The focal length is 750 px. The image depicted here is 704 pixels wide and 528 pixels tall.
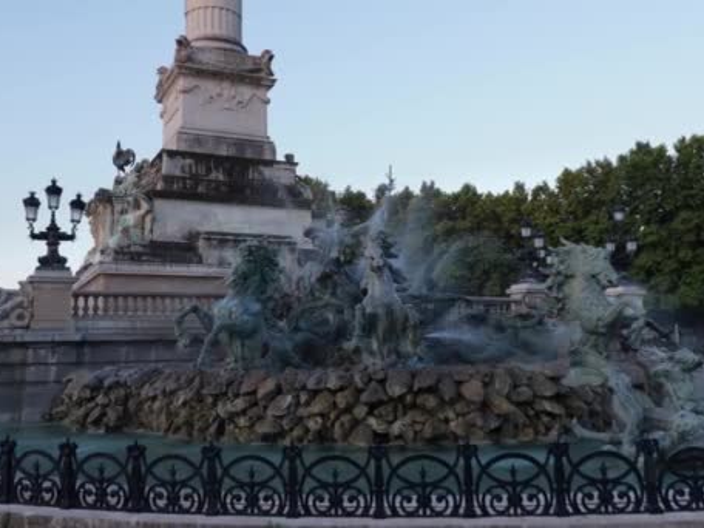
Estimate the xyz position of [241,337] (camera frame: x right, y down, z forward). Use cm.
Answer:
(-172, 114, 1165)

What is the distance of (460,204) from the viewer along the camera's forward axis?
50.4m

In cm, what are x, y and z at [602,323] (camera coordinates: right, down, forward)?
(350, 83, 1058)

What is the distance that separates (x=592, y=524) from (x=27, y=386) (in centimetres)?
1327

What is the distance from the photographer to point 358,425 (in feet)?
32.4

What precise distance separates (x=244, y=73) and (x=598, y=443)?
17.8 meters

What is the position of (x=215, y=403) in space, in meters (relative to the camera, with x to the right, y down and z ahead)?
(-1.97, 2.01, 10.80)

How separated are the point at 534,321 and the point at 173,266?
10.2 meters

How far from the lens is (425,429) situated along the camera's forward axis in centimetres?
978

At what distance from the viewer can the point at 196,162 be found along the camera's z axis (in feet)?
75.1

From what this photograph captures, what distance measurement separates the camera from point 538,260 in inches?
1063

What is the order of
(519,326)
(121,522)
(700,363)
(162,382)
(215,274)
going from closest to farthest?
(121,522)
(700,363)
(162,382)
(519,326)
(215,274)

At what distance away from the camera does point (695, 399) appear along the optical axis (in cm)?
921

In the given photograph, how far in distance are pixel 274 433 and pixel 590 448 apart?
4044 millimetres

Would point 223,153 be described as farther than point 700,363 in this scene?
Yes

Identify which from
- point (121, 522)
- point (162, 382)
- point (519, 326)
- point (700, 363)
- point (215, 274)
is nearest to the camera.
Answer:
point (121, 522)

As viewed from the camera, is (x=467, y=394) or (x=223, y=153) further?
(x=223, y=153)

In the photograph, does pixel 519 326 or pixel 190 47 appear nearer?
pixel 519 326

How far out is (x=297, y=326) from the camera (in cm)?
1302

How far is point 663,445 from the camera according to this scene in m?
7.62

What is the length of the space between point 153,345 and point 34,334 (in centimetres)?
250

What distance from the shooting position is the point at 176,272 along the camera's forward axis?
2038cm

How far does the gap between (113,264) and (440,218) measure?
1284 inches
